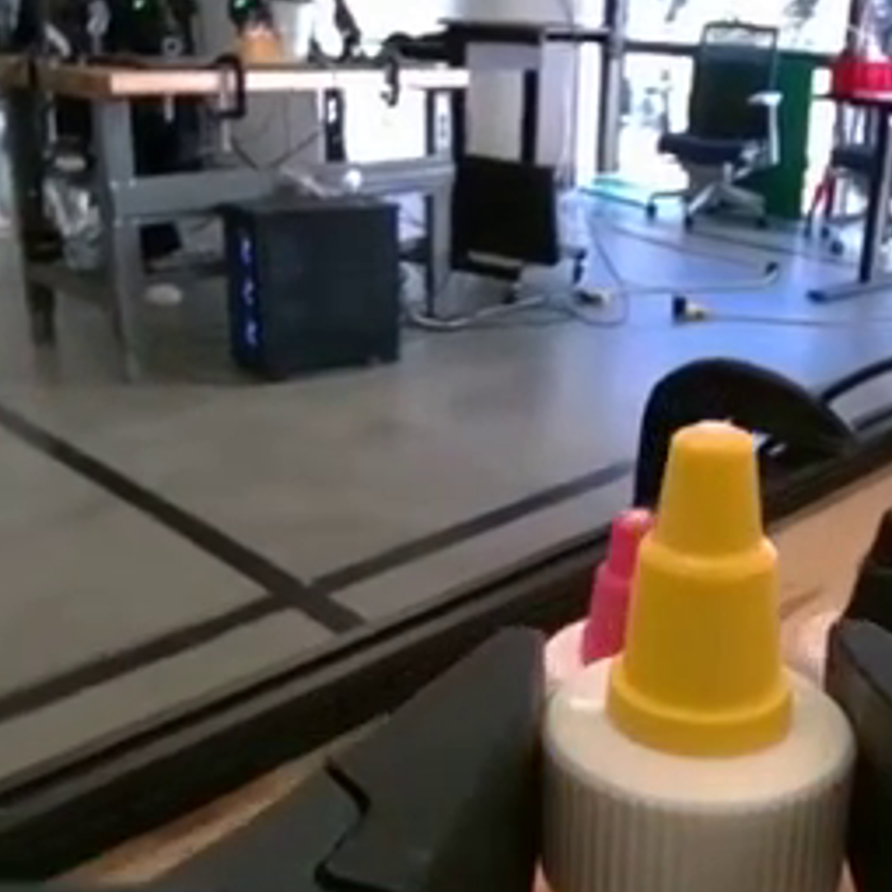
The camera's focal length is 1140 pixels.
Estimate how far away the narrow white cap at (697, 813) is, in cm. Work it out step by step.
Physical size ≈ 2.4 cm
Edges: (547, 802), (844, 825)
Apparent size = √((844 - 547)² + (825 - 802)²) = 298 px
Distance = focal length · physical size / apparent size = 1140 · 2.4 / 298 = 9.2 cm
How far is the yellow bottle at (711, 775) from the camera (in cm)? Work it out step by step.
Physical size ≈ 2.4 cm
Edges: (546, 756), (844, 791)
Apparent size = √((844 - 546)² + (791 - 756)²) = 300 px
Distance = focal length · physical size / apparent size = 1140 · 2.4 / 300 = 9.1 cm
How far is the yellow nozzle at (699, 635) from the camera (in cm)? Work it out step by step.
Physical size ≈ 2.6 cm
Edges: (699, 425), (699, 753)
Apparent size = 753 - 425 = 328 px
Distance = focal length · physical size / apparent size = 1140 · 2.6 / 328 = 9.0 cm
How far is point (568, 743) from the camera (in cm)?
9.0
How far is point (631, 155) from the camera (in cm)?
529.4
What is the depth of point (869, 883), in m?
0.093
